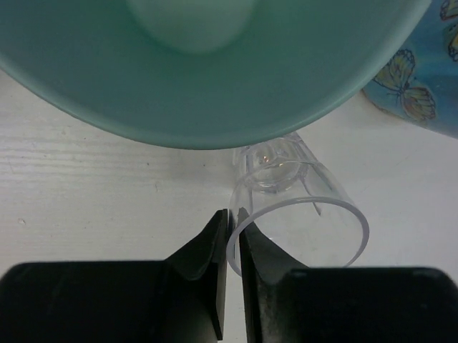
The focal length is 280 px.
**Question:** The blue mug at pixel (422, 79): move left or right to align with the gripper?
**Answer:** Left

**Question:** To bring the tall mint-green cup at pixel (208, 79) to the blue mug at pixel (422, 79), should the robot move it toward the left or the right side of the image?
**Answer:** Right

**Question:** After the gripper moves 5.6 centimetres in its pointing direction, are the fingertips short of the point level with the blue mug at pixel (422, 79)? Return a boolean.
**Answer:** False

